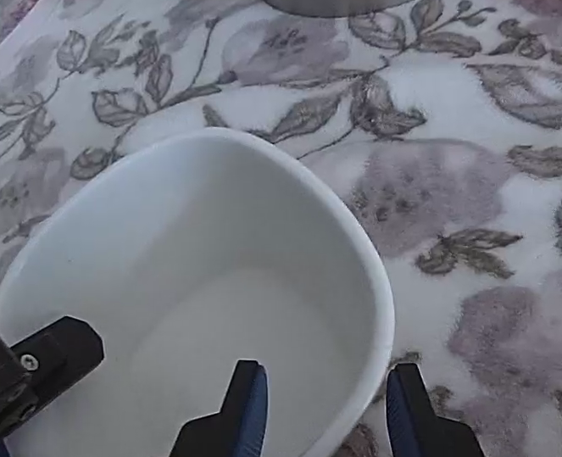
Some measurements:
which nearer the spot at pixel (63, 7) vs the spot at pixel (258, 119): the spot at pixel (258, 119)
point-to-point distance the spot at pixel (63, 7)–the spot at pixel (403, 314): 37.5 centimeters
the spot at pixel (142, 195) camera depth: 16.5 centimeters
front-most of the spot at pixel (288, 222), the spot at pixel (378, 73): the spot at pixel (288, 222)
camera-to-spot at pixel (403, 314) distance: 16.9 centimeters
